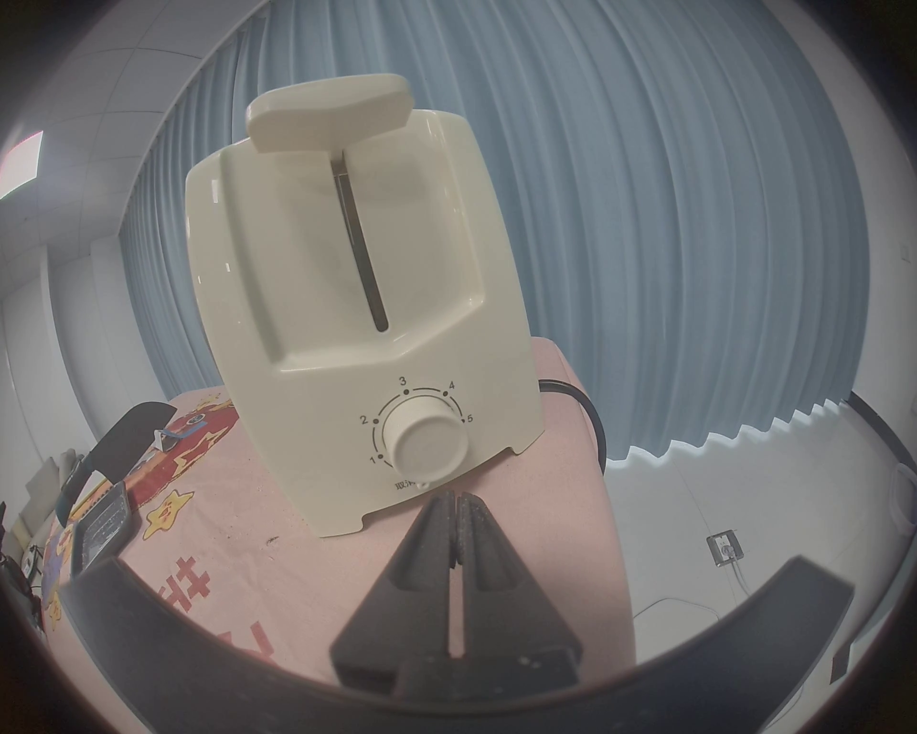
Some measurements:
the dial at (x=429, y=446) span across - 2.8 centimetres
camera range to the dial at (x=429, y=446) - 8.2 centimetres
